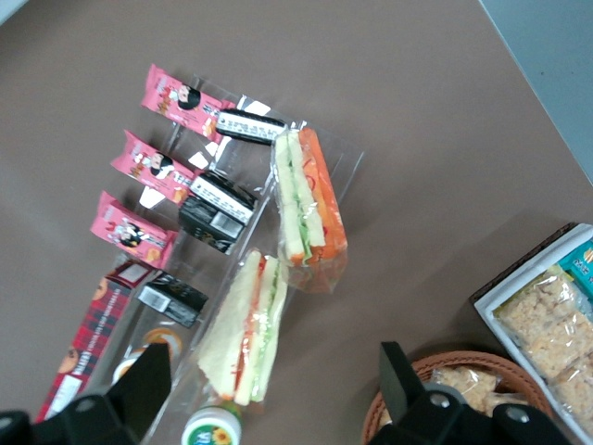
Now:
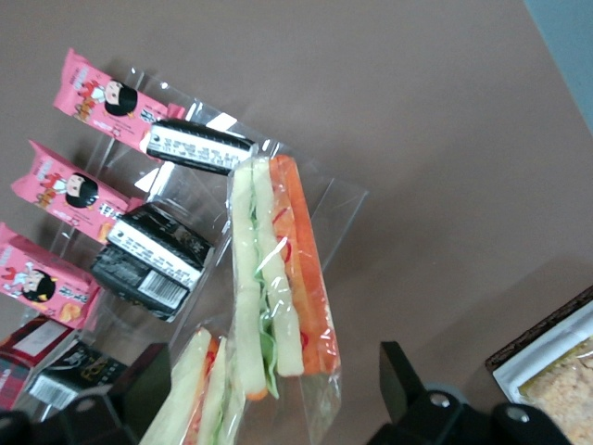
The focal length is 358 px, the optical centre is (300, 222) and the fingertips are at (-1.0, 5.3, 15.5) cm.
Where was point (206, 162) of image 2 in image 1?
[255, 136]
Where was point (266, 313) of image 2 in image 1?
[302, 215]
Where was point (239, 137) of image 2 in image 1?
[276, 119]
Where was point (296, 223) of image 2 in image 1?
[317, 166]
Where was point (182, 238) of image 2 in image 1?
[238, 190]
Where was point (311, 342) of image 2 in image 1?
[329, 232]
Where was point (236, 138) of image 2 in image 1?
[274, 119]
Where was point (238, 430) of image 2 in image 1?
[282, 310]
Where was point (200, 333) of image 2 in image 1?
[253, 252]
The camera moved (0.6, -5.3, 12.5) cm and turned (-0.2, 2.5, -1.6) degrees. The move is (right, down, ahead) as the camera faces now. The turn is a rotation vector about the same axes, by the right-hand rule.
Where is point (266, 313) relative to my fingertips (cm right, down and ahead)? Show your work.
Same point in image 1: (302, 215)
Lens distortion: small
Corrected for the turn = (302, 215) rotated by (0.2, -2.5, 1.6) degrees = (287, 214)
Disparity in y = 214 - 313 = -99 px
Pixels from centre = 214 - 222 = -8 px
Depth = (focal length * move down - pixels from centre * move ahead) / disparity = (358 * (-5.3) - (-8) * 12.5) / (-99) = (-1897.4 - (-100)) / (-99) = -1797.4 / (-99) = 18.2 cm
Right of the camera = (x - centre x) * depth / focal length = (266 - 300) * 18.2 / 358 = -1.7 cm
Down from the camera = (y - centre y) * depth / focal length = (313 - 222) * 18.2 / 358 = 4.6 cm
Offset = (right, down, depth) - fingertips = (-1.7, 4.6, 18.2) - (-1.0, 5.3, 15.5) = (-0.7, -0.7, 2.7) cm
Would the fingertips close on that exact spot? no
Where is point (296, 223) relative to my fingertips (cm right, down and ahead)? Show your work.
Same point in image 1: (317, 166)
Lens distortion: small
Corrected for the turn = (317, 166) rotated by (0.2, -2.5, 1.6) degrees = (303, 165)
Disparity in y = 165 - 223 = -58 px
Pixels from centre = 165 - 222 = -57 px
Depth = (focal length * move down - pixels from centre * move ahead) / disparity = (358 * (-5.3) - (-57) * 12.5) / (-58) = (-1897.4 - (-712.5)) / (-58) = -1184.9 / (-58) = 20.4 cm
Right of the camera = (x - centre x) * depth / focal length = (296 - 300) * 20.4 / 358 = -0.2 cm
Down from the camera = (y - centre y) * depth / focal length = (223 - 222) * 20.4 / 358 = 0.1 cm
Offset = (right, down, depth) - fingertips = (-0.2, 0.1, 20.4) - (-1.0, 5.3, 15.5) = (0.8, -5.2, 4.9) cm
Would the fingertips close on that exact spot? no
